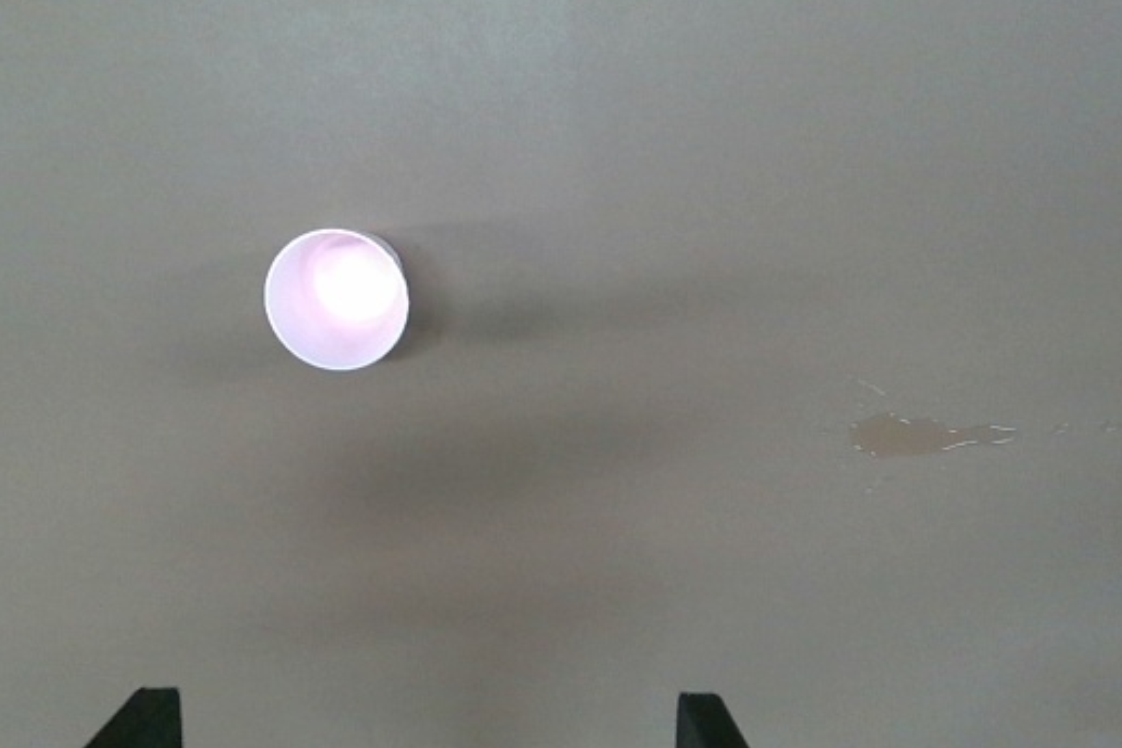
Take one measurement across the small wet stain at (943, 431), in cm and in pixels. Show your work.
Actual size ≈ 10.8 cm
Edges: (852, 437), (1012, 428)
Apparent size = √((1012 - 852)² + (437 - 428)²) = 160 px
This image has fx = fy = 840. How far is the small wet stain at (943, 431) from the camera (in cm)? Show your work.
Distance from the camera = focal length · actual size / apparent size = 840 · 10.8 / 160 = 56.7 cm
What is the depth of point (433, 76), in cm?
48.7
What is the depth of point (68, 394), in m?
0.540
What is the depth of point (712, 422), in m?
0.552
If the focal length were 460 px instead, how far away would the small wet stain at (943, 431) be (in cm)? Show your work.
Distance from the camera = focal length · actual size / apparent size = 460 · 10.8 / 160 = 31.1 cm
